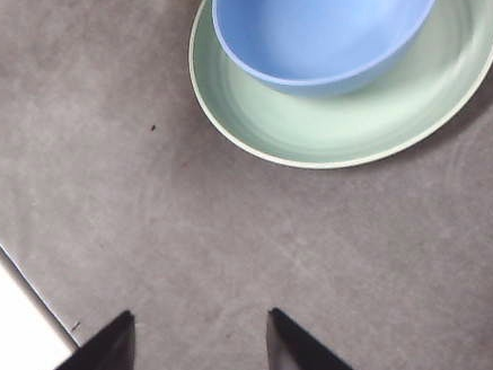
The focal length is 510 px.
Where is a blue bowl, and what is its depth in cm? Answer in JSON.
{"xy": [316, 14], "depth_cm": 36.3}
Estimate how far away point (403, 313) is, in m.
0.293
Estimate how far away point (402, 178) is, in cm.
31.5
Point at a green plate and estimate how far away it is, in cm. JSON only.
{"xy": [368, 124], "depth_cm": 33.2}
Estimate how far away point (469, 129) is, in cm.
30.9
